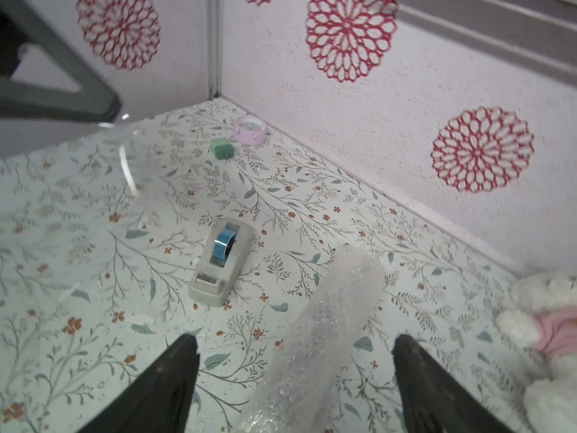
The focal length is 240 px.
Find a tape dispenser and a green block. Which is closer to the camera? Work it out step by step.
Tape dispenser: pixel (224, 254), depth ≈ 35.1 cm
Green block: pixel (220, 145), depth ≈ 55.5 cm
Comparison: 35.1 < 55.5
Closer to the camera: tape dispenser
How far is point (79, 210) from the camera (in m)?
0.397
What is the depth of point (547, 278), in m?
0.439
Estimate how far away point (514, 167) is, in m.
0.490
